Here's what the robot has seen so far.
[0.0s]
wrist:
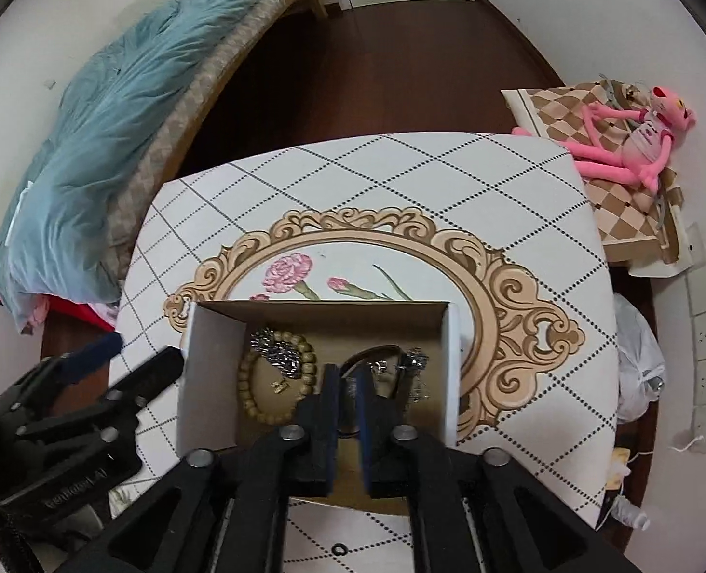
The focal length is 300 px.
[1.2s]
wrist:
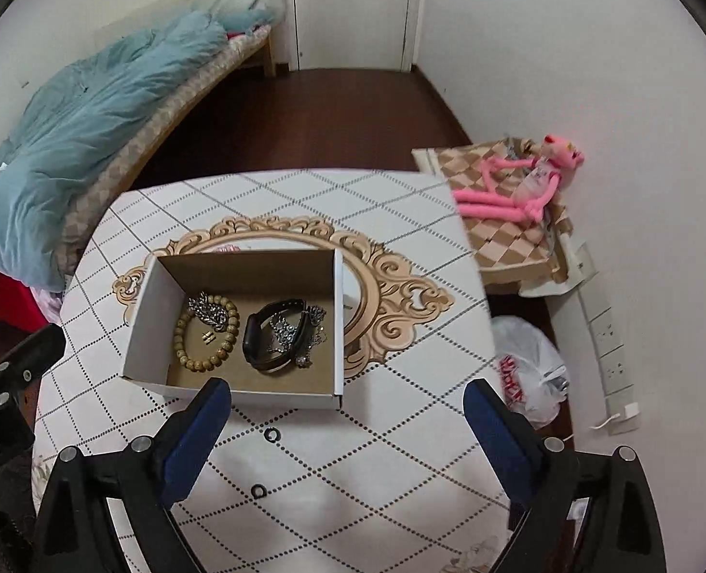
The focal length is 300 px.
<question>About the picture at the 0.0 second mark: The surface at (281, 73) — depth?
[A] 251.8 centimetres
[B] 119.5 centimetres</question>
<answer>B</answer>
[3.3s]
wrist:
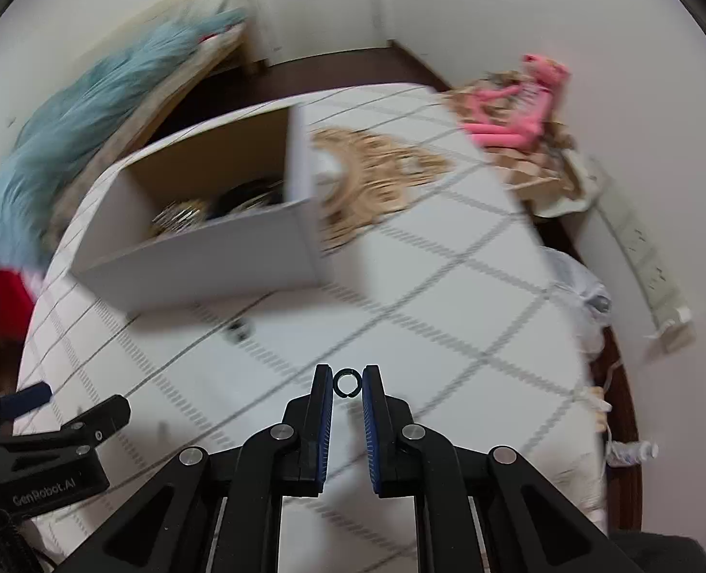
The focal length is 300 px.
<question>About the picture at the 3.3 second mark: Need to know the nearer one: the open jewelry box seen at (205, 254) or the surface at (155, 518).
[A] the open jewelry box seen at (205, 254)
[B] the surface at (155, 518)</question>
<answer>B</answer>
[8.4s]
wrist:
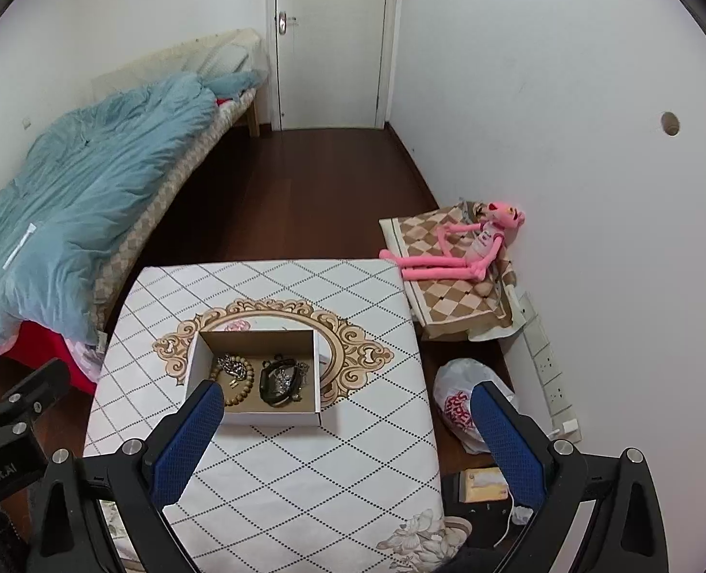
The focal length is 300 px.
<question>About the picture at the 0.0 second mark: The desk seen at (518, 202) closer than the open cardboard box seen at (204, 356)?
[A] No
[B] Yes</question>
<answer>A</answer>
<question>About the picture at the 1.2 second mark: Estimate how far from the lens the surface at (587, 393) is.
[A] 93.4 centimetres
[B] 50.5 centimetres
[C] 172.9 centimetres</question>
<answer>B</answer>
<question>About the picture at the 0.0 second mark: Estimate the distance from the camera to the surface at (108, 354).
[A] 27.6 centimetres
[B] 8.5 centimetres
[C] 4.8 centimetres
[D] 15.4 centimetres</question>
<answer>D</answer>
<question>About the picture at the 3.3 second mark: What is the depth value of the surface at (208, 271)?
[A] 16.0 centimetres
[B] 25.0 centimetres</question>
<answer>A</answer>
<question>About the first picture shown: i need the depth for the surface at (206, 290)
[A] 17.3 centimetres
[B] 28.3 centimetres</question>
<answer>B</answer>
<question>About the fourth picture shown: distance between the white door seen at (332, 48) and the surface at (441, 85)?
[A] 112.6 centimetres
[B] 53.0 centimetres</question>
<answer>A</answer>
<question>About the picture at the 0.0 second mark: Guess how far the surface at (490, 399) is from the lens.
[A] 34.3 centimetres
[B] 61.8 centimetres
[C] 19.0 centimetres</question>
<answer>C</answer>
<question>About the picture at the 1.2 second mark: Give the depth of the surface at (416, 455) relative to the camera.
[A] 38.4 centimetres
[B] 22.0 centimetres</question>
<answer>B</answer>
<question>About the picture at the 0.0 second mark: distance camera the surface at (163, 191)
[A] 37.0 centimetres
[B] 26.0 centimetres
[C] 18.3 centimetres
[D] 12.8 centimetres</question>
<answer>A</answer>
